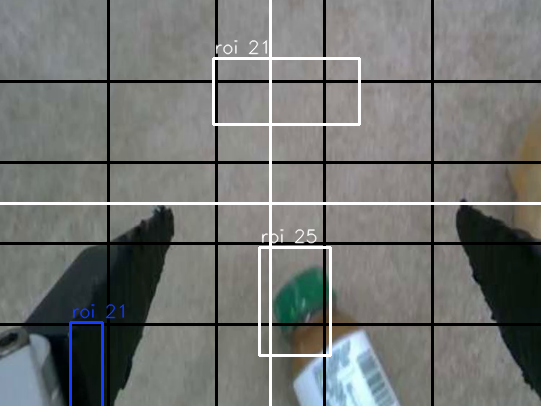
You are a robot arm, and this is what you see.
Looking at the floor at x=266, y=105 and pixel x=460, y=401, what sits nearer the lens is pixel x=460, y=401.
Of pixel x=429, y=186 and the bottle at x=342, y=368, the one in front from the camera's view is the bottle at x=342, y=368.
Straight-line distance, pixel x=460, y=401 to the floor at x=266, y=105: 9 inches.
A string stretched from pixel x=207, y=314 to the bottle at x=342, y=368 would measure 4 inches.
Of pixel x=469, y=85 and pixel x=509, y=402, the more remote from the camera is pixel x=469, y=85.
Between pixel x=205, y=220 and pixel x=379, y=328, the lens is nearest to pixel x=379, y=328.
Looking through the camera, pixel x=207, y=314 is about 10 inches away.
